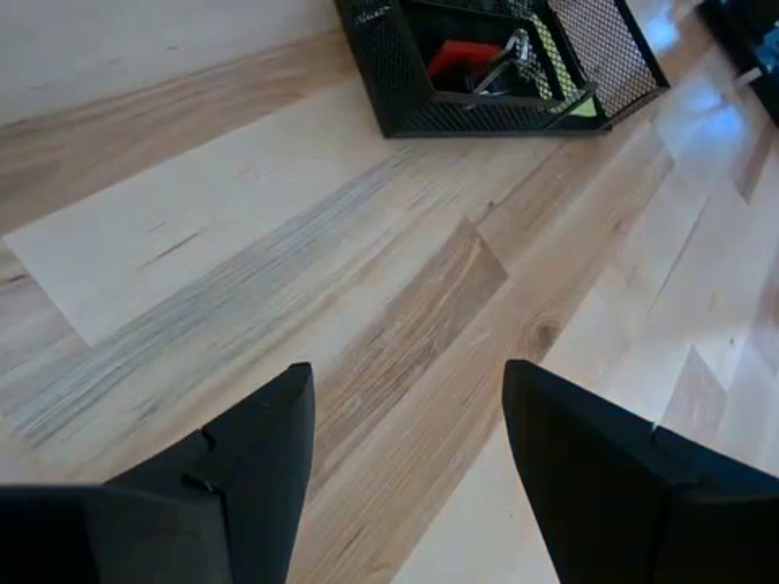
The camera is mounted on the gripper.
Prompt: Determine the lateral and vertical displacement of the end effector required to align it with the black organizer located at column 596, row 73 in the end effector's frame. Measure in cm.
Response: 16.9 cm to the right / 8.0 cm up

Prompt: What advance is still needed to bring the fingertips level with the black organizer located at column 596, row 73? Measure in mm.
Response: 343 mm

